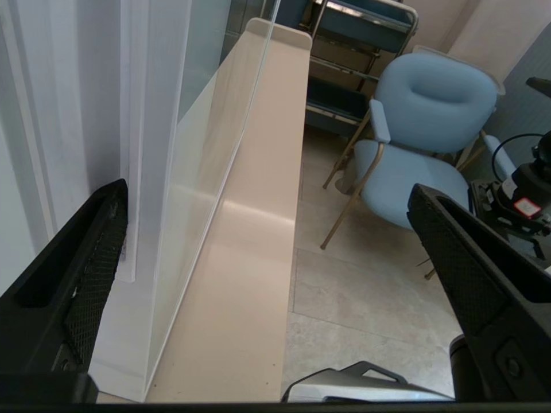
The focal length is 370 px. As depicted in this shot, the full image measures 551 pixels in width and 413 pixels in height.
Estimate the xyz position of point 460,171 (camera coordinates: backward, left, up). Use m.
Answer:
(-1.859, -0.865, 0.166)

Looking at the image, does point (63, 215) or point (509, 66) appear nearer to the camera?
point (63, 215)

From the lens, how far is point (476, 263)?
9.7cm

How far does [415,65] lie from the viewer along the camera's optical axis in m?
1.502

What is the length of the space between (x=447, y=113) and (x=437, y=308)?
2.741 feet

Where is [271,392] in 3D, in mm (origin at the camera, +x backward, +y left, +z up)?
(-310, 4, -155)

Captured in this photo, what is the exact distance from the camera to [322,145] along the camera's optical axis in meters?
2.308

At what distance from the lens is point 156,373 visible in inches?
11.53

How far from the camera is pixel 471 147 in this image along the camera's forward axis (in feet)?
5.928

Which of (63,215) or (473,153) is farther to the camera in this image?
(473,153)

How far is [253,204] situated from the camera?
47.1cm

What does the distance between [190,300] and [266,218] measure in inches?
5.91

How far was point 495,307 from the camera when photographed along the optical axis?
9.1 cm

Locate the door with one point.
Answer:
(194, 172)

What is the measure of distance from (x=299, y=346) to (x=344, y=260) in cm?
49.9

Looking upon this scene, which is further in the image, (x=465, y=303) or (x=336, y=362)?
(x=336, y=362)

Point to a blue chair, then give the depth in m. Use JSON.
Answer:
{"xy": [429, 132], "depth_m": 1.689}

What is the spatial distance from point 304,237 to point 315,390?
0.828m

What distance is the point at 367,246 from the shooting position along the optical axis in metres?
1.828
